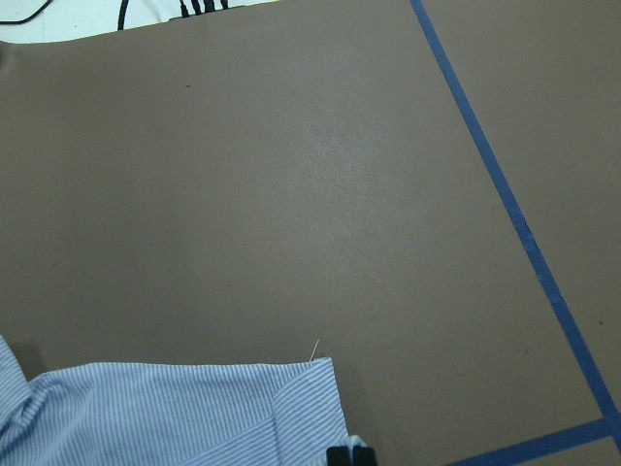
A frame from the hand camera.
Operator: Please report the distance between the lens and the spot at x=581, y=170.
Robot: 0.335 m
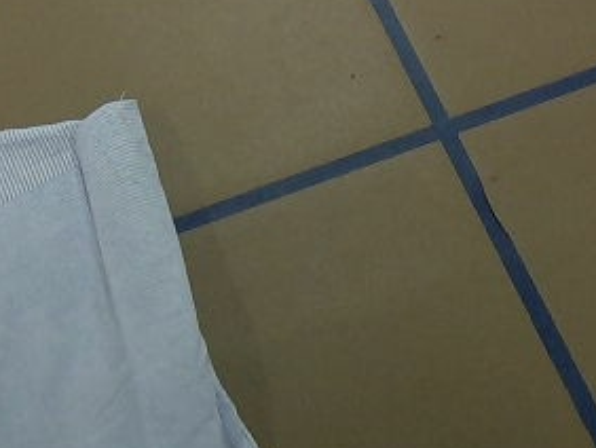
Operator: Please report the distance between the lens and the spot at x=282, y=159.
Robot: 0.537 m
